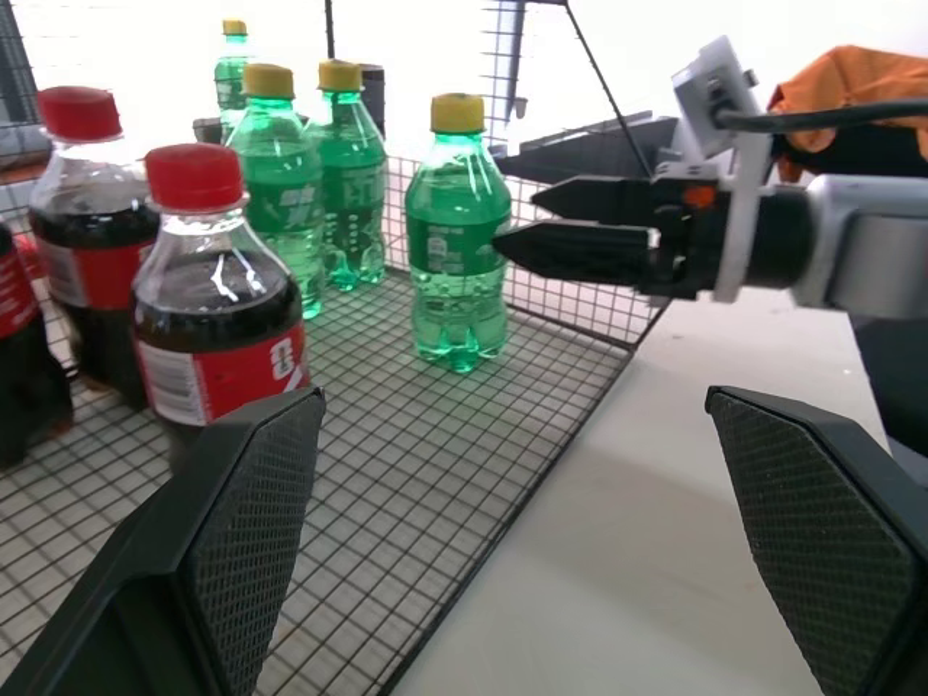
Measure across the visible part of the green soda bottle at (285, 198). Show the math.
Actual size ≈ 16.4 cm
Edge pixels: (251, 64), (315, 315)
Apparent size = √((315 − 251)² + (315 − 64)²) = 259 px
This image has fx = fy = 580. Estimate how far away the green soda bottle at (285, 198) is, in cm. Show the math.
Depth = focal length × actual size ÷ apparent size = 580 × 16.4 ÷ 259 = 36.7 cm
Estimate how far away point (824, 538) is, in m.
0.070
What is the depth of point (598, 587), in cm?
24.2
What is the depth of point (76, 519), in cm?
25.0
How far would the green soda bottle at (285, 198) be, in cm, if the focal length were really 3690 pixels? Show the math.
Depth = focal length × actual size ÷ apparent size = 3690 × 16.4 ÷ 259 = 233.7 cm
